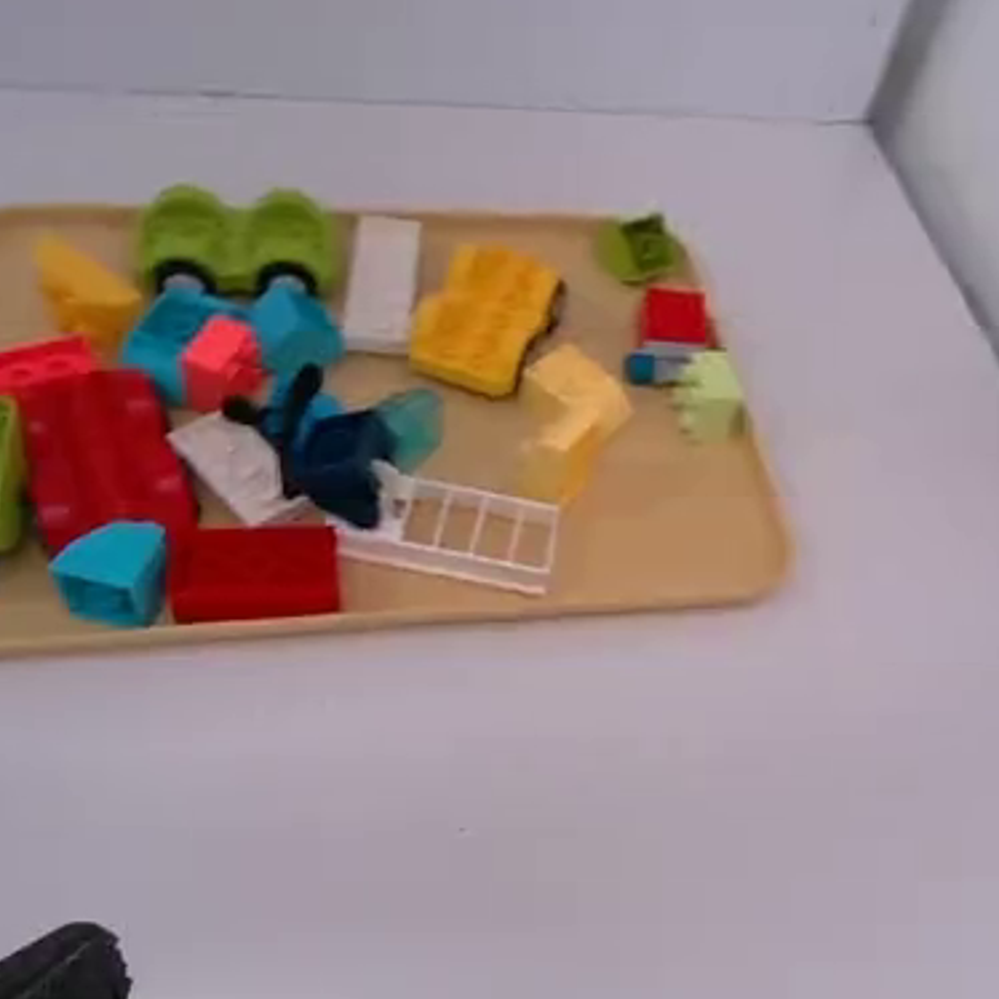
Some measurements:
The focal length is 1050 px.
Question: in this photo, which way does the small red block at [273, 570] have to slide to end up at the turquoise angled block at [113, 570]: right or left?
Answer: left

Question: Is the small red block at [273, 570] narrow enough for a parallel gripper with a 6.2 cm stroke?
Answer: yes

